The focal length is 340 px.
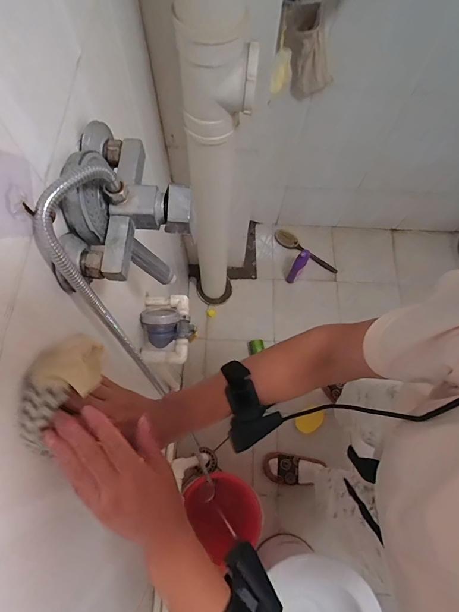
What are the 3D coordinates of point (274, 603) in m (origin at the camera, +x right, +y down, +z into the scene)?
(0.047, 0.305, 0.345)

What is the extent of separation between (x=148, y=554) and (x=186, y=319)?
47.3cm

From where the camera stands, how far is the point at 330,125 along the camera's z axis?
4.270 ft

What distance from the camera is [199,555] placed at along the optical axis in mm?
322

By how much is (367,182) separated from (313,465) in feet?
4.140

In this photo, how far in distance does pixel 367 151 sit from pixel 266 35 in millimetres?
841

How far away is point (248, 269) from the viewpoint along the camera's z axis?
1.634m

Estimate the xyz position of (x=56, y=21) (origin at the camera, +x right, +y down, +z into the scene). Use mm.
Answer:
(-164, -271, 321)

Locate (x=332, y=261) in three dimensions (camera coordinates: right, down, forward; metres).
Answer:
(0.527, -0.226, 1.719)

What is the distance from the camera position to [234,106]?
24.90 inches

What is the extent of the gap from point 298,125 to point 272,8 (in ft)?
2.019

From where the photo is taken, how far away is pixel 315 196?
1.628 m

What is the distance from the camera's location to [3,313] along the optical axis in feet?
0.851

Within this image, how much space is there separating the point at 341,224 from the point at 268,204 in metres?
0.452

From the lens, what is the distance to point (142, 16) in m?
0.622

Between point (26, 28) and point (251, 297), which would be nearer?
point (26, 28)

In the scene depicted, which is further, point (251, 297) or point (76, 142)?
point (251, 297)

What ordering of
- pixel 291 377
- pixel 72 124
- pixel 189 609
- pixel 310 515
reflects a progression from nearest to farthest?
pixel 189 609 < pixel 72 124 < pixel 291 377 < pixel 310 515

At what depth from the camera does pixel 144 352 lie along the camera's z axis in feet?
2.297

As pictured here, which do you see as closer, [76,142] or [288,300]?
[76,142]

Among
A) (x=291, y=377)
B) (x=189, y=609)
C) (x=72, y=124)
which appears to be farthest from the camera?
(x=291, y=377)

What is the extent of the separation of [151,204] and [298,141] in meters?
1.156

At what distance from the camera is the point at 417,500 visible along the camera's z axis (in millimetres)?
276
